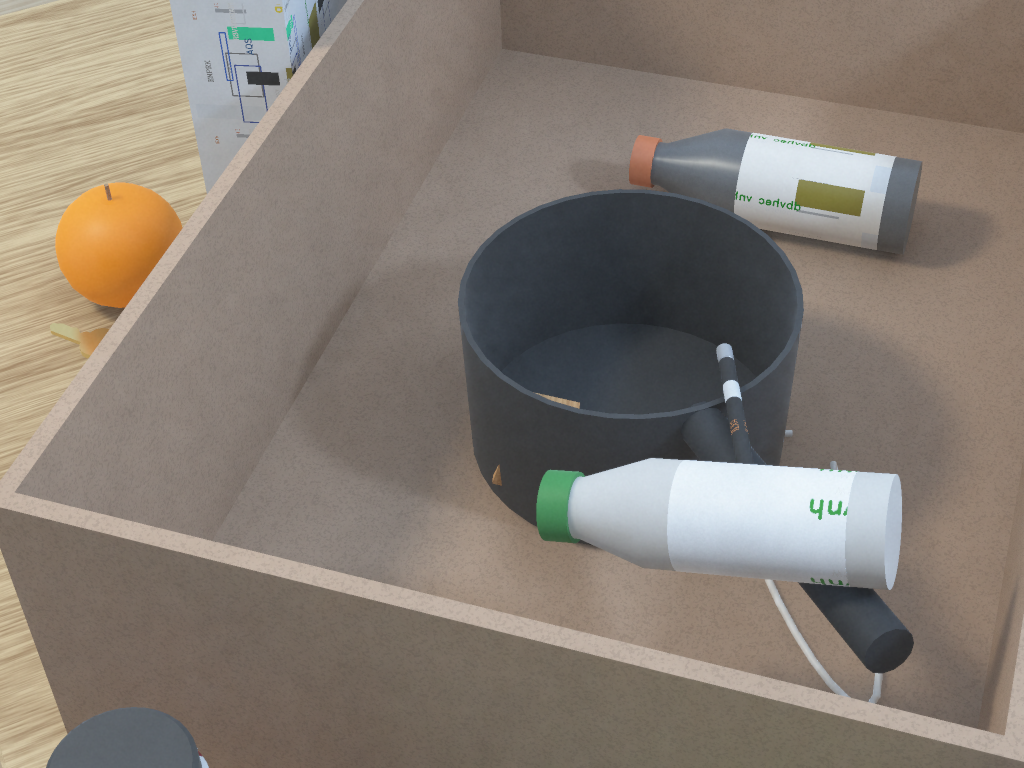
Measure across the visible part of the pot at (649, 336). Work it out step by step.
Real span ~ 17.0 cm
Endpoints: (466, 382), (802, 298)
Span in the image = sqrt((802 - 466)**2 + (382 - 298)**2) = 346 px
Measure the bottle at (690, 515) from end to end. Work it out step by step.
Real span ~ 14.6 cm
Endpoints: (537, 503), (900, 532)
Span in the image = sqrt((900 - 537)**2 + (532 - 503)**2) = 364 px
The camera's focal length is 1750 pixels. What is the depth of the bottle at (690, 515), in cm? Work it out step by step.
Distance from the camera = focal length * real span / span in the image = 1750 * 14.6 / 364 = 70.2 cm
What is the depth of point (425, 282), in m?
1.02
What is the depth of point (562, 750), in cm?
67.2
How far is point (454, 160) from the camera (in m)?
1.11
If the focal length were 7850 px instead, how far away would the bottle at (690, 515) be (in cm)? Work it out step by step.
Distance from the camera = focal length * real span / span in the image = 7850 * 14.6 / 364 = 314.9 cm
